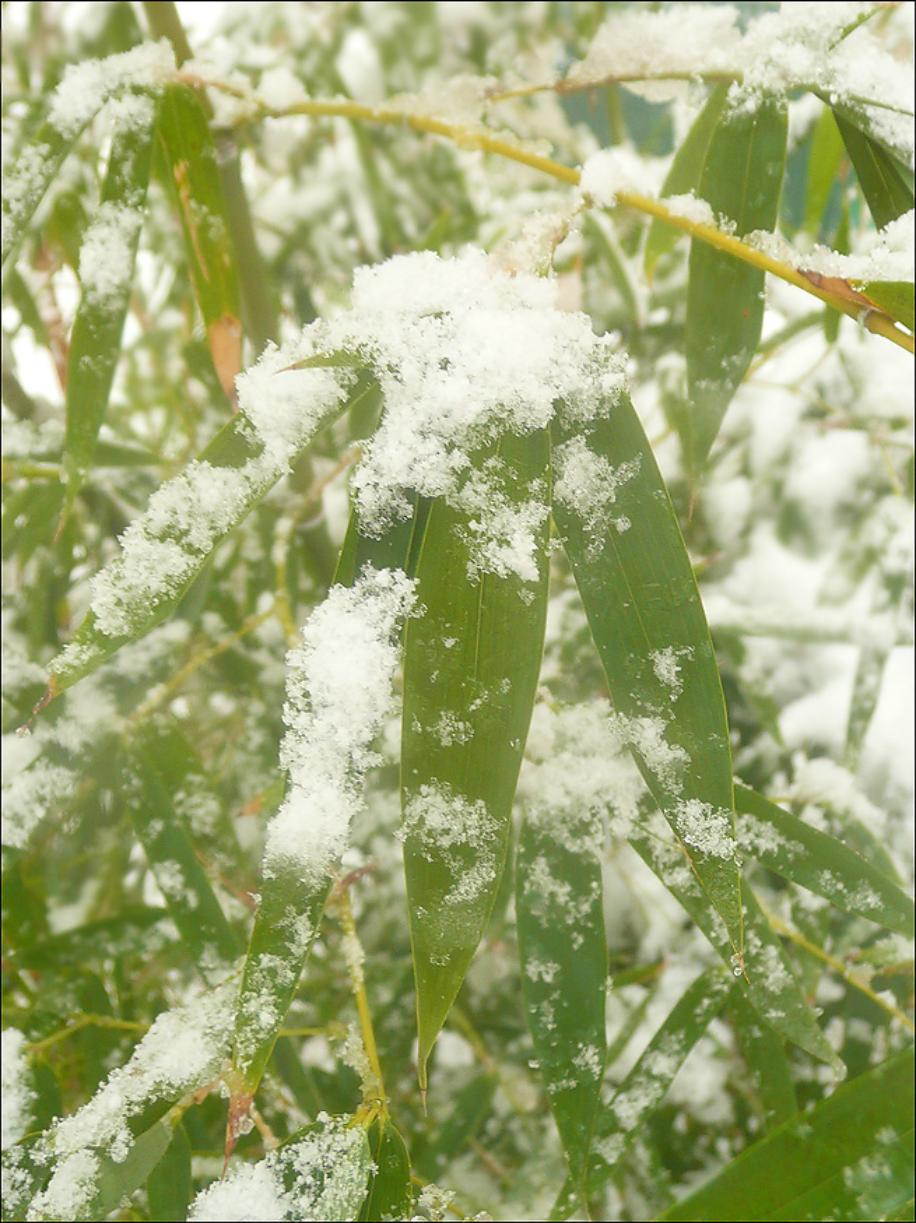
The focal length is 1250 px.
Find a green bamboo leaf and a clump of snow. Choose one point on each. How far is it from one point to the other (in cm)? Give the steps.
Green bamboo leaf: pixel (469, 721), depth ≈ 21.4 cm
Clump of snow: pixel (334, 716), depth ≈ 20.7 cm
Gap across the image ≈ 2.2 cm
Depth gap = 21.4 - 20.7 = 0.7 cm
Distance = √(gap across the image² + depth gap²) = √(2.2² + 0.7²) = 2.3 cm
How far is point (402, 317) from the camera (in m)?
0.226
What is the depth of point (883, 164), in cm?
28.8
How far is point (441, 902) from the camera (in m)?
0.212
